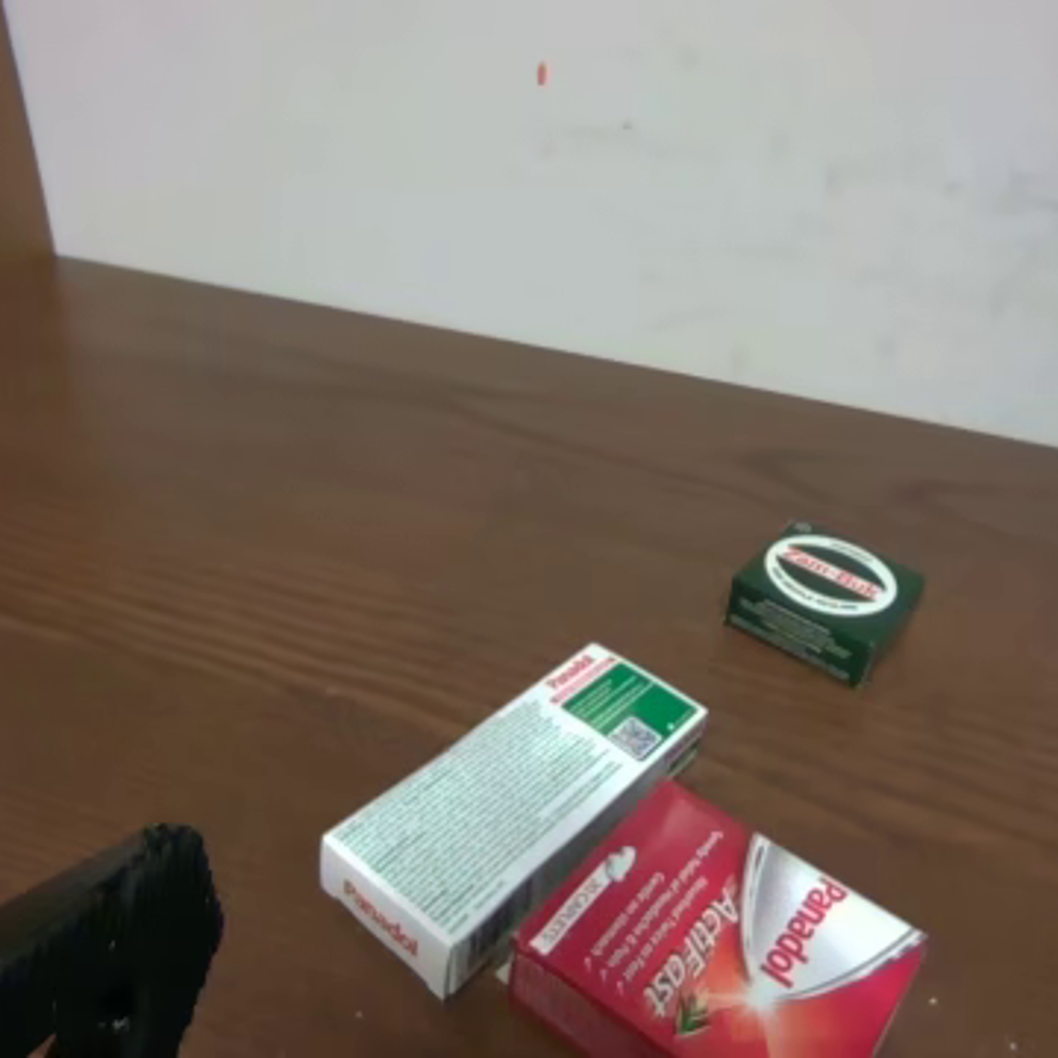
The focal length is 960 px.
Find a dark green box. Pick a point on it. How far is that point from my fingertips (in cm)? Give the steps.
Where the fingertips would meet: at (635, 869), depth ≈ 9.5 cm
Dark green box: at (824, 598), depth ≈ 38.5 cm
Forward = object depth - fingertip depth = 38.5 - 9.5 = 29.0 cm
Right of the fingertips ≈ 7.3 cm
Down from the fingertips ≈ -0.7 cm
Total distance = sqrt(forward^2 + right^2 + down^2) = sqrt(29.0^2 + 7.3^2 + (-0.7)^2) = 29.9 cm
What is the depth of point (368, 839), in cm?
26.2
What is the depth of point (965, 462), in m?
0.561
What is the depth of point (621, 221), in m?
0.579
